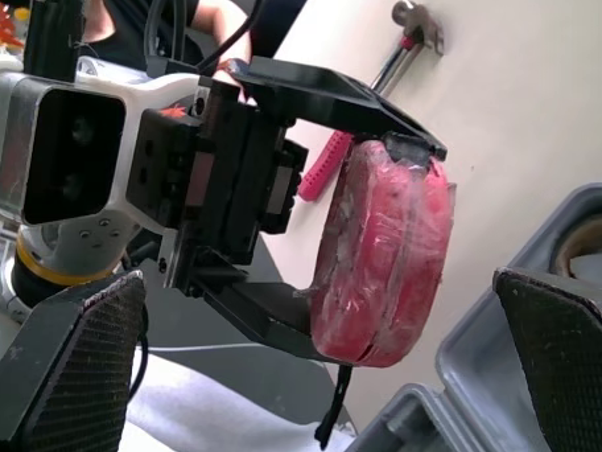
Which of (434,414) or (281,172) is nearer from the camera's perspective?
(281,172)

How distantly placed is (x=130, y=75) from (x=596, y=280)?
0.727ft

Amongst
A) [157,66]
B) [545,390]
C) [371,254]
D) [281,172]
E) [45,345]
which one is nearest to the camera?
[45,345]

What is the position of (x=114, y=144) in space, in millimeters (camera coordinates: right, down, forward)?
(-58, -25, 159)

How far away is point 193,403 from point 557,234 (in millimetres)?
710

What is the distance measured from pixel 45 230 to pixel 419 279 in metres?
0.222

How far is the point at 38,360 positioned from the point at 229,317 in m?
0.112

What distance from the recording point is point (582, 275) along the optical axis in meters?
0.232

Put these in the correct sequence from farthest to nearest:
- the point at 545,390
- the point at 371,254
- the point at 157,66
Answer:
the point at 157,66
the point at 371,254
the point at 545,390

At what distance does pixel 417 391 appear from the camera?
26.6cm

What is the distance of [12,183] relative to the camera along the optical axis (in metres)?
0.143

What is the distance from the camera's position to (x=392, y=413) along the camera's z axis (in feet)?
0.910

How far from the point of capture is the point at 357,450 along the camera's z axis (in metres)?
0.289

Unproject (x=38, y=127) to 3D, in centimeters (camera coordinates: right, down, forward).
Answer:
(-7.2, -2.7, 14.0)

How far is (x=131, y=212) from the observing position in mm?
200

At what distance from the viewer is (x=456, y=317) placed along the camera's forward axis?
28.9 cm

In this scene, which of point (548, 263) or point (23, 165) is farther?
point (548, 263)

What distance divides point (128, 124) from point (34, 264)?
0.479ft

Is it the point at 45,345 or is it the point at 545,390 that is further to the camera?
the point at 545,390

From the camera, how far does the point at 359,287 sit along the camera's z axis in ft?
0.405

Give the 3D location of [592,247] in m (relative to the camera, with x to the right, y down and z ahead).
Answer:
(0.130, 0.010, 0.234)

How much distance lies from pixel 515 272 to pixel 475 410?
0.169 m

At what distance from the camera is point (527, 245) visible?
248 mm
